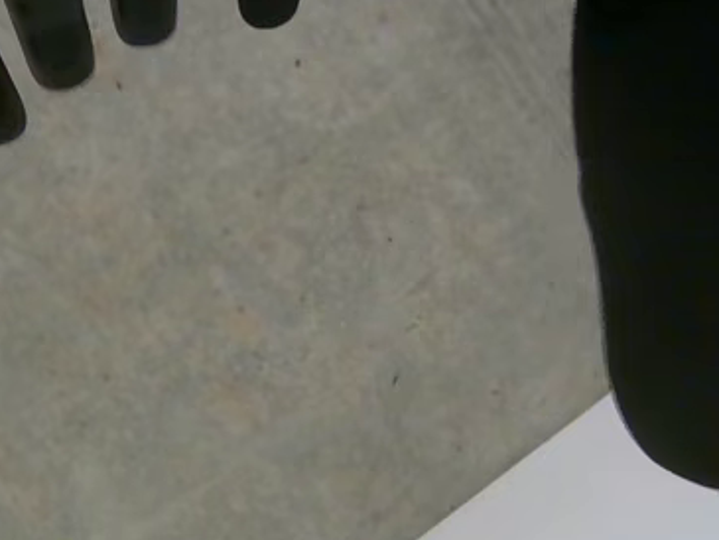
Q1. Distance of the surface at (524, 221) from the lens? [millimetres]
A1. 562

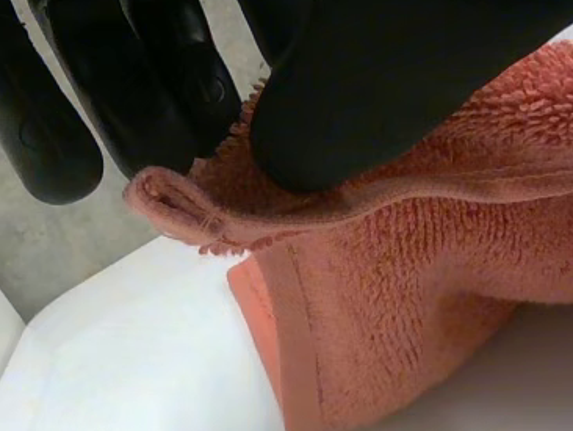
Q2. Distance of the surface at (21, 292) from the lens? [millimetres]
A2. 634

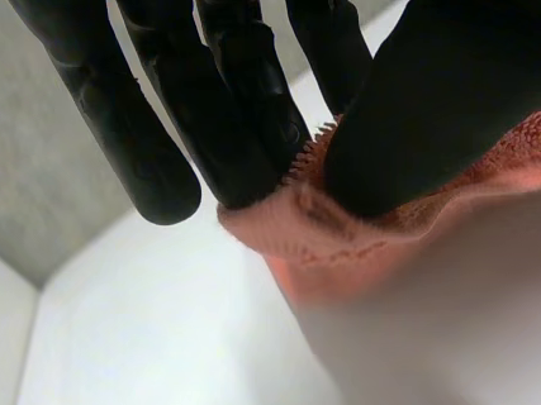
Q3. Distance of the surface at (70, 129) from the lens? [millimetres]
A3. 678

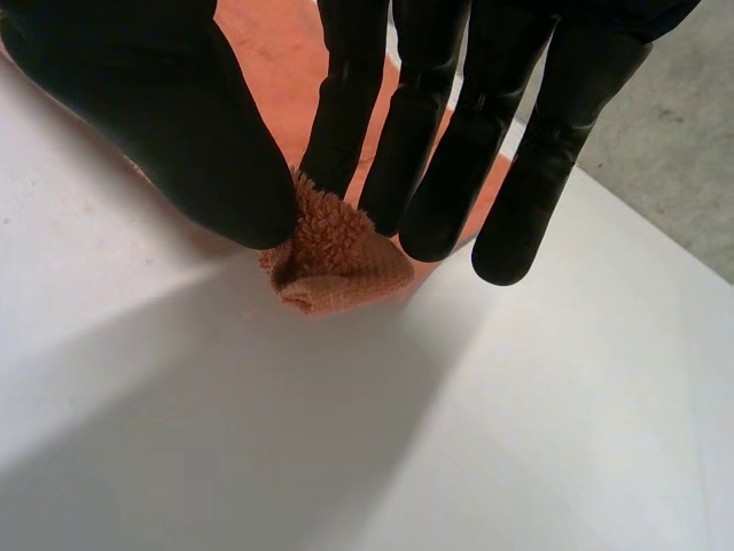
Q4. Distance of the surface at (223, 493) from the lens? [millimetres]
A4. 113

